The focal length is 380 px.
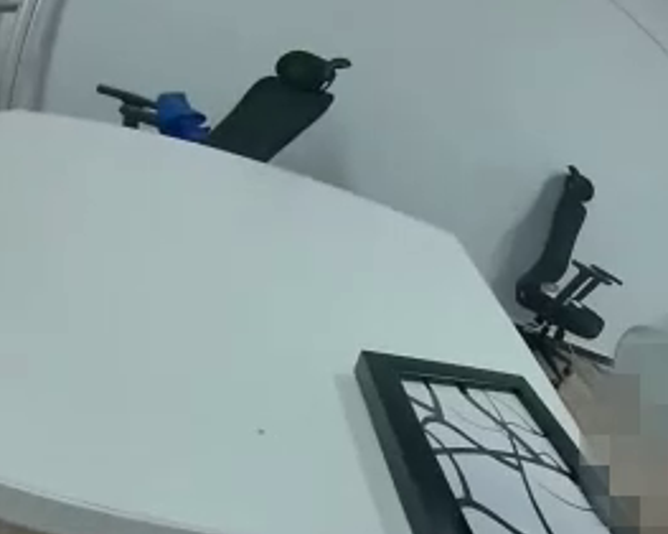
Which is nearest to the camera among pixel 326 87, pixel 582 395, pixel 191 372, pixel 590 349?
pixel 191 372

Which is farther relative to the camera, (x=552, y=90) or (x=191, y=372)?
(x=552, y=90)

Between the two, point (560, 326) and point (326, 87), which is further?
point (560, 326)

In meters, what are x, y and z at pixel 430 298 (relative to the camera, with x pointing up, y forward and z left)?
(-0.028, 0.370, -0.091)

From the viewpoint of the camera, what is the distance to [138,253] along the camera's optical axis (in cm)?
29.4

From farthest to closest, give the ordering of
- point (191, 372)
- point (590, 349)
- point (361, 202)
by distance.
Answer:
point (590, 349)
point (361, 202)
point (191, 372)

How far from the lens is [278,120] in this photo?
4.807ft

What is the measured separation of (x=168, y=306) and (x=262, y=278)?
0.265 ft

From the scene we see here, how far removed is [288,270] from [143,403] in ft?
0.58

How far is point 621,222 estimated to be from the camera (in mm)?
2317

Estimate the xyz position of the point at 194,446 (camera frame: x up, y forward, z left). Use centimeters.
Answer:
(-7.1, 15.7, 6.3)

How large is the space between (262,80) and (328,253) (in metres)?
1.57

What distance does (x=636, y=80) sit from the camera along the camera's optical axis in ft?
6.53

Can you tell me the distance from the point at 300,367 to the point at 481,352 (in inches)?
6.21

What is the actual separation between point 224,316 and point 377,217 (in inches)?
14.91

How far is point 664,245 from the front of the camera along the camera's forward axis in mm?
2352

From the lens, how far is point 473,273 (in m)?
0.50

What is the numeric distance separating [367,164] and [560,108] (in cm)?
116.6

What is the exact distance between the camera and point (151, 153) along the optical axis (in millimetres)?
549

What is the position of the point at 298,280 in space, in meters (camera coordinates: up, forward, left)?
(-0.011, 0.321, 0.028)

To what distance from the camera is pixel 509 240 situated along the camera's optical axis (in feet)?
7.84

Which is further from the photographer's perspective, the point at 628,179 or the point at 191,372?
the point at 628,179

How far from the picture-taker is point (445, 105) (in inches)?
83.74
